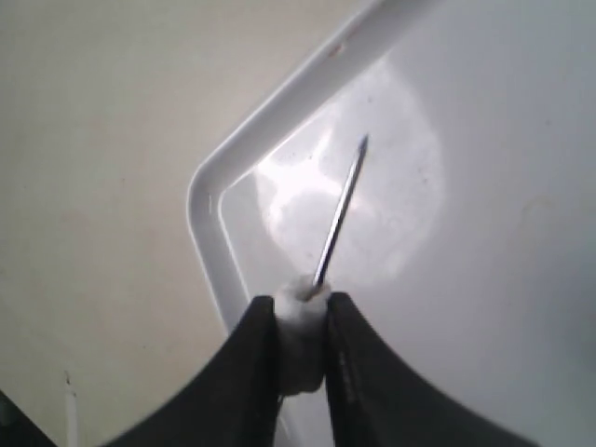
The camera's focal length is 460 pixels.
Can you tell how far point column 188, row 177 is from the camera?
1) 0.27 m
2) 0.15 m
-> 1
Distance from point column 188, row 177 to point column 448, row 88?
1) 0.08 m
2) 0.02 m
3) 0.04 m
4) 0.16 m
-> 4
nearer the camera? point column 78, row 337 or point column 398, row 60
1) point column 78, row 337
2) point column 398, row 60
-> 2
what is distance of point column 448, row 88 to the camera
1) 0.04 m
2) 0.08 m
3) 0.02 m
4) 0.17 m
-> 4
Range to point column 526, row 373?
1) 0.32 m
2) 0.66 m
3) 0.15 m
-> 3
Tell me how far into the scene point column 592, row 219 sits, measured from the camera.
1) 0.14 m
2) 0.10 m
3) 0.07 m
4) 0.20 m
-> 1
I want to know how far point column 368, row 422 is from the camera.
1) 0.13 m
2) 0.27 m
3) 0.55 m
4) 0.06 m
-> 4
Say how far point column 78, row 337 is from point column 526, row 373.
1) 0.33 m
2) 0.18 m
3) 0.05 m
4) 0.10 m
-> 1
